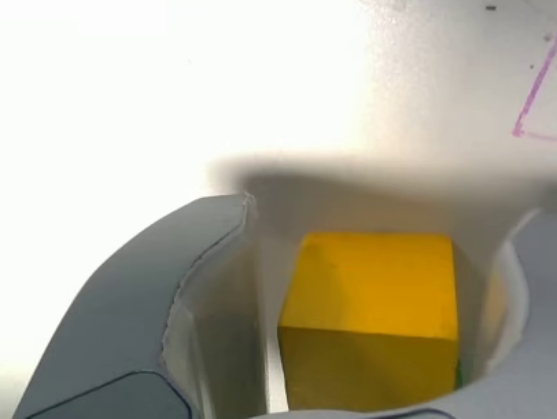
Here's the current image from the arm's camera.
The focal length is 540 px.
depth at pixel column 491, row 153 (inches) = 5.3
the yellow cube distance from lens (inches) = 4.8
pixel column 349, row 208 camera distance (inches) = 5.9
